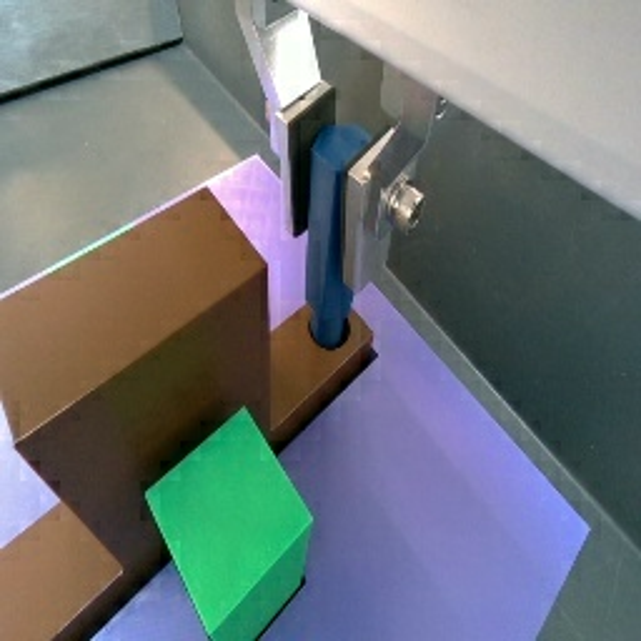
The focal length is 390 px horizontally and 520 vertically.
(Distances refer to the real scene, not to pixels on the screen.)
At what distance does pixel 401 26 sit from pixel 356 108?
0.223m

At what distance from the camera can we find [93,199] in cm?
29.7

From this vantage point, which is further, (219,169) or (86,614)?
(219,169)

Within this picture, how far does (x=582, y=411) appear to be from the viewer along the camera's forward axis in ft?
0.707

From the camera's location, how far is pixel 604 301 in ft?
0.651

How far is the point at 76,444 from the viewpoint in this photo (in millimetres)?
83

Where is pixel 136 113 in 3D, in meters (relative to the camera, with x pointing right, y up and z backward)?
(-0.161, 0.141, -0.353)

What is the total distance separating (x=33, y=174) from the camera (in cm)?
30.5

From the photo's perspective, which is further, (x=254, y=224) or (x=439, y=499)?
(x=254, y=224)

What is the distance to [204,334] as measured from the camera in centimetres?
9.5

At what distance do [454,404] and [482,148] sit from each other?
11.9 centimetres

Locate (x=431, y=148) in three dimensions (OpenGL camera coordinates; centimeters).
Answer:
(7.6, 8.2, -24.9)

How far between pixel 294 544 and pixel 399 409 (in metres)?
0.091

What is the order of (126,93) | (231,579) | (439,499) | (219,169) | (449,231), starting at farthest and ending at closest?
(126,93), (219,169), (449,231), (439,499), (231,579)

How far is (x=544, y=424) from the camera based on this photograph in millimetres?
231

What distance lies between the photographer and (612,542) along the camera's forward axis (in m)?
0.210

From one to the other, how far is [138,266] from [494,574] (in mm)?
146

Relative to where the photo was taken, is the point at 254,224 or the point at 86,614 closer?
the point at 86,614

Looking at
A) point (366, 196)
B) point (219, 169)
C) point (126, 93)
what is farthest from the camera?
point (126, 93)

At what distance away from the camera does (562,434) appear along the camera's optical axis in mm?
225

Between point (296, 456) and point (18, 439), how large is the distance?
0.338 feet

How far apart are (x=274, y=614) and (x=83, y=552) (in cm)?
6.4

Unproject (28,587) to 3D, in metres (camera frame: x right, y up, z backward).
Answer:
(-0.089, -0.063, -0.121)
